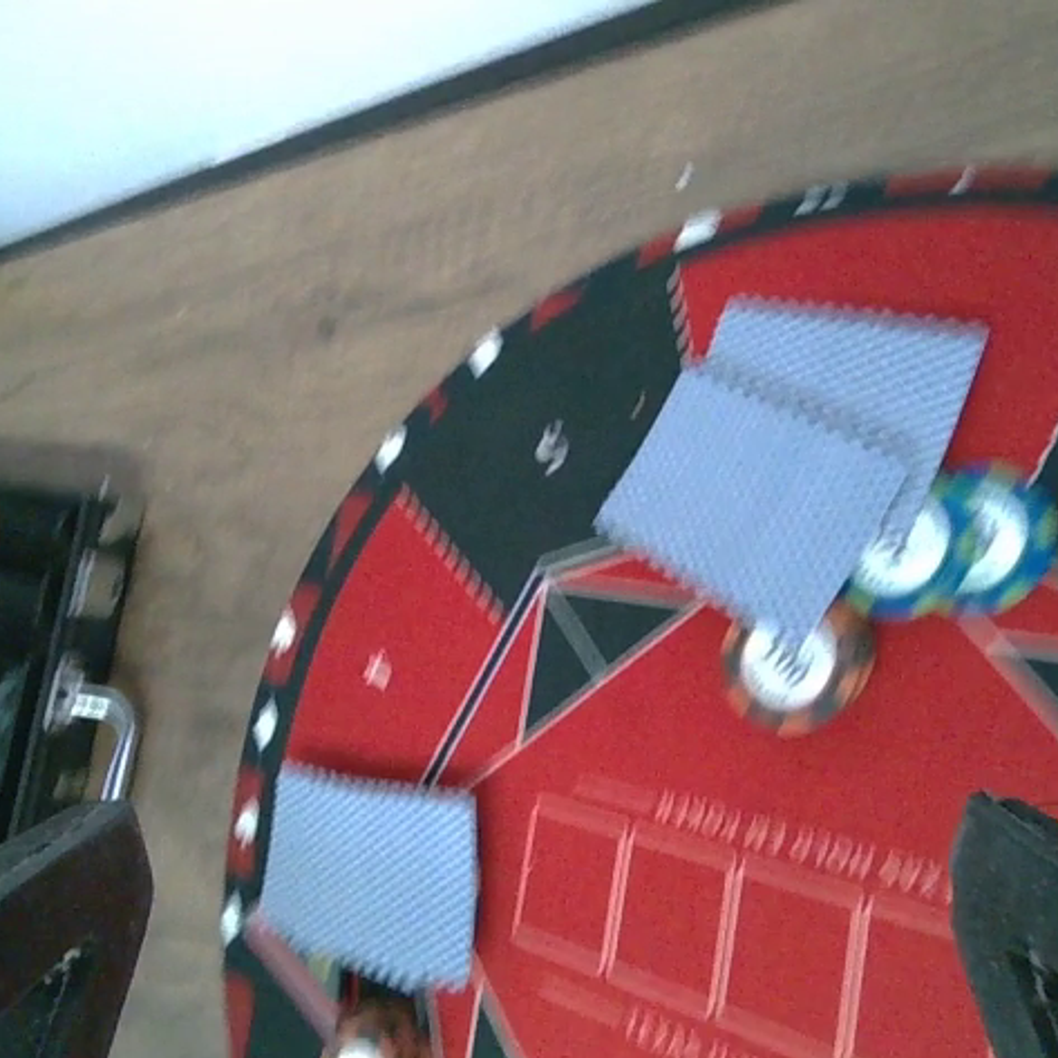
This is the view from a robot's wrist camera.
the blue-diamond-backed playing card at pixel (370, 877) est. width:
6.8 cm
